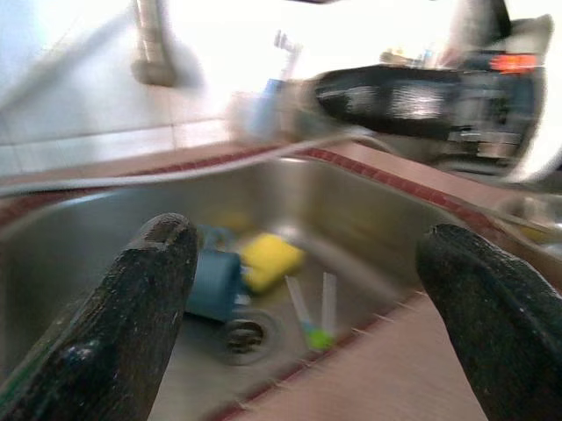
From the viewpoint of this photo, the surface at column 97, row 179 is 40.0 cm away.
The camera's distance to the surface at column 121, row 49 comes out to 43.4 cm.
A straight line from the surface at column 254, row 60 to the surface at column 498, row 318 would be 55.0 cm long.
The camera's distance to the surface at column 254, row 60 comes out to 54.9 cm.
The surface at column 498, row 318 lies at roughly 6.7 cm from the camera.
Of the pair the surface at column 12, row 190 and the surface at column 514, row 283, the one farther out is the surface at column 12, row 190.
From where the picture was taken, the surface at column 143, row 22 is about 41.8 cm away.
